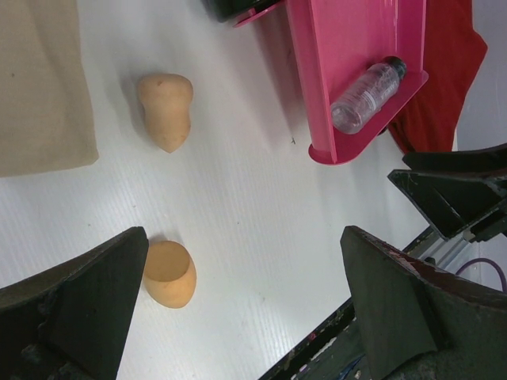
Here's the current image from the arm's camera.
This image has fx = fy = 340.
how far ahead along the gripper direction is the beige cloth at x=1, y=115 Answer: About 0.074m
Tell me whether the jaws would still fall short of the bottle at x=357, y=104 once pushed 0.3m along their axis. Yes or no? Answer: No
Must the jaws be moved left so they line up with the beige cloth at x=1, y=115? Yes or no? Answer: Yes
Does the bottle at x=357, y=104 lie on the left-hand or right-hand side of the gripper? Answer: Right
